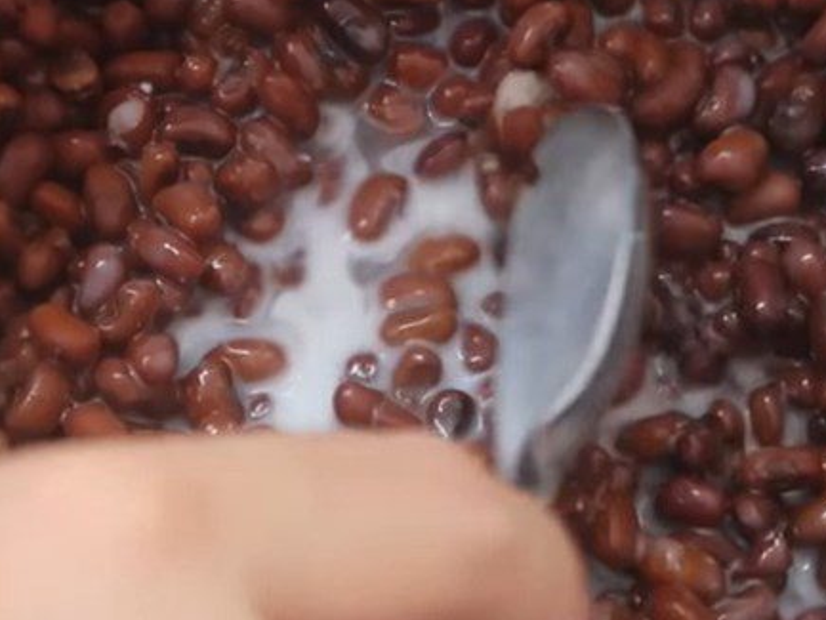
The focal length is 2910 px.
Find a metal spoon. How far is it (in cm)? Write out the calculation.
Location: (571, 294)
Opposite edges: (533, 489), (601, 107)
Size in pixels = sqrt((601 - 533)^2 + (489 - 107)^2) = 388 px
Actual size ≈ 5.8 cm
Depth = focal length * actual size / size in pixels = 2910 * 5.8 / 388 = 43.5 cm
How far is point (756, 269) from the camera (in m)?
0.449
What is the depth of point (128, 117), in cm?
47.1
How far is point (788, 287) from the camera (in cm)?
44.9
